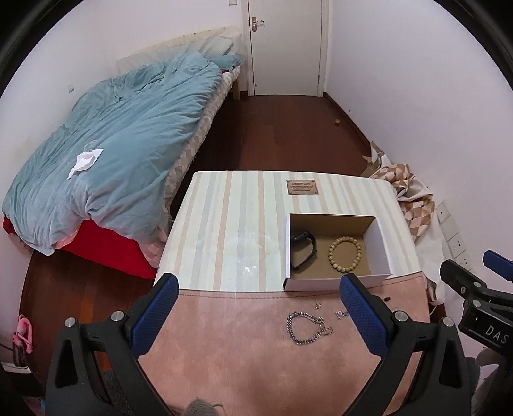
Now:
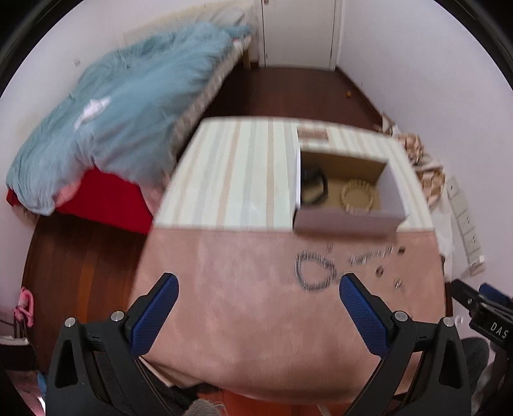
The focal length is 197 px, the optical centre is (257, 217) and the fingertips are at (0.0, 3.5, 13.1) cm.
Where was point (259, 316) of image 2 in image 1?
[257, 368]
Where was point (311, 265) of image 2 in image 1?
[302, 322]
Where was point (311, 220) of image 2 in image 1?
[301, 285]
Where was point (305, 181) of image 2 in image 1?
[295, 241]
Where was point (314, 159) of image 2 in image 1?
[304, 219]
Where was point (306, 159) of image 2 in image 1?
[295, 220]
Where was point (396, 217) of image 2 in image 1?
[382, 275]
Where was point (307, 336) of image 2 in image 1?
[300, 382]
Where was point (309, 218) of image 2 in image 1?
[298, 285]
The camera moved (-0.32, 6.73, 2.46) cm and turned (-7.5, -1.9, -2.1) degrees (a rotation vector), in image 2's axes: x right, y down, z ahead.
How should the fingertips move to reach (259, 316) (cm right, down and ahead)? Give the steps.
Same point in image 1: (257, 368)
Lens distortion: too large to triangulate
Depth by eye ≈ 25.0 cm
Right of the camera ≈ 0.2 cm
Down from the camera ≈ 13.9 cm
Offset = (right, down, depth) - fingertips = (0.2, 13.9, 25.0) - (0.0, 3.5, 13.1) = (0.2, 10.4, 11.9) cm
Between the fingers? no
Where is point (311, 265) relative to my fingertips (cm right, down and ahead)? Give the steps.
Same point in image 1: (302, 322)
Lens distortion: too large to triangulate
Depth by eye ≈ 28.5 cm
Right of the camera ≈ 8.1 cm
Down from the camera ≈ 7.3 cm
Offset = (right, down, depth) - fingertips = (8.1, 7.3, 28.5) - (0.0, 3.5, 13.1) = (8.1, 3.8, 15.4) cm
Between the fingers? no
